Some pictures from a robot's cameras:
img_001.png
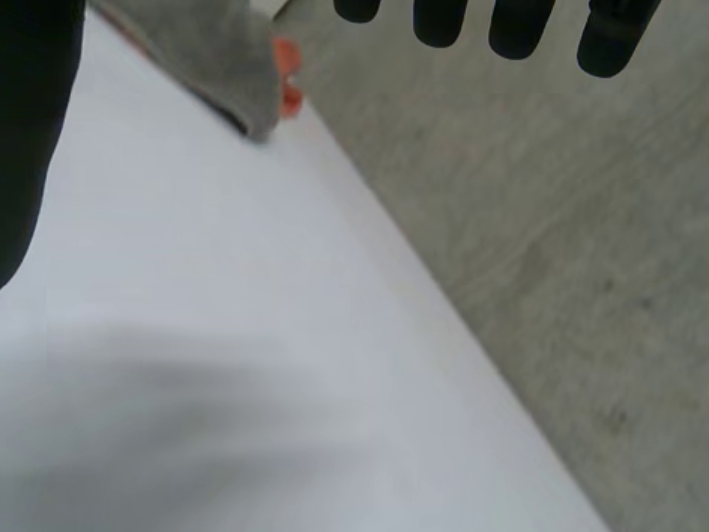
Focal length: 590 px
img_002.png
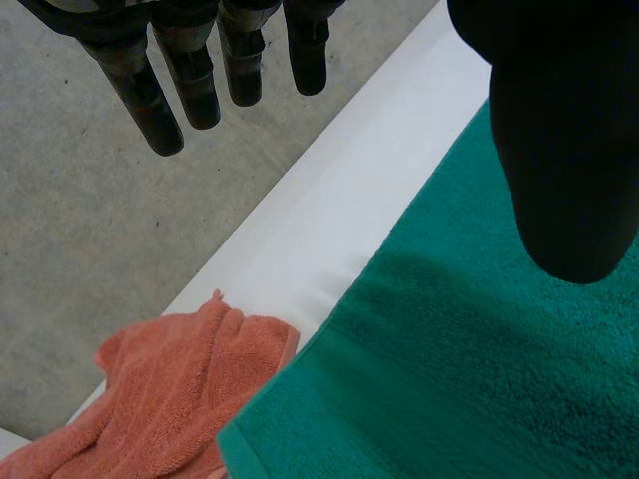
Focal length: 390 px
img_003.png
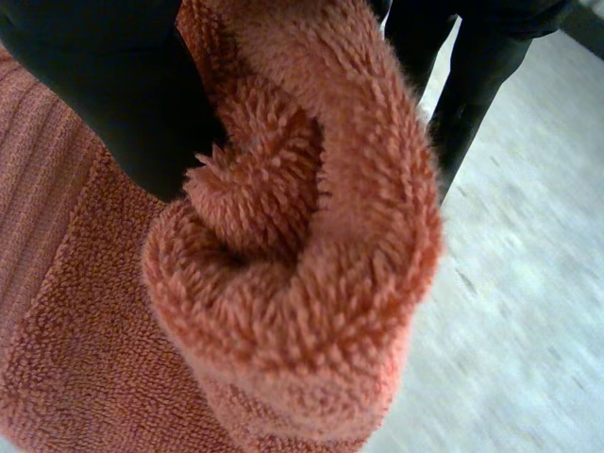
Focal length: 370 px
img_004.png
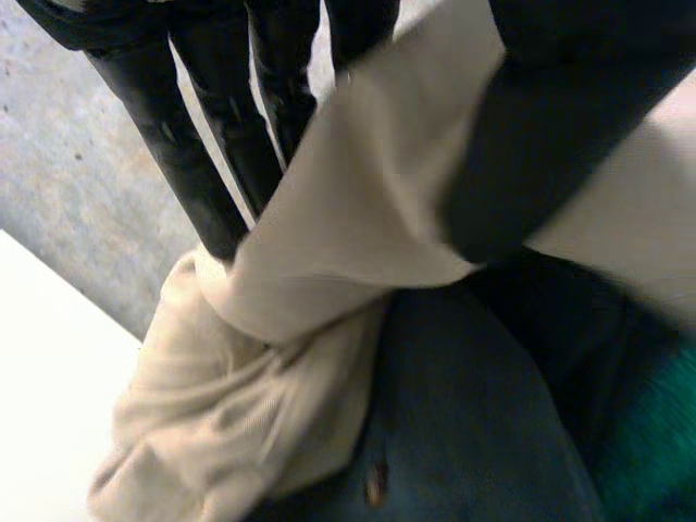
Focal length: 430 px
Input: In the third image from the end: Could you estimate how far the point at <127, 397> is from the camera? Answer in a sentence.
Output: The point at <127, 397> sits 12.8 inches from the camera.
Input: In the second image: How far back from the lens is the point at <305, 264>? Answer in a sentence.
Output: As far as I can tell, the point at <305, 264> is 14.8 inches from the camera.
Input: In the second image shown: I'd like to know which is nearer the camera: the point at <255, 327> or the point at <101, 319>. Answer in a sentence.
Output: Depth-wise, of the point at <255, 327> and the point at <101, 319>, the nearer is the point at <255, 327>.
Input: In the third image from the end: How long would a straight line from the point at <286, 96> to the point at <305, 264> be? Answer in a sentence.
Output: The distance separating the point at <286, 96> and the point at <305, 264> is roughly 16.2 inches.
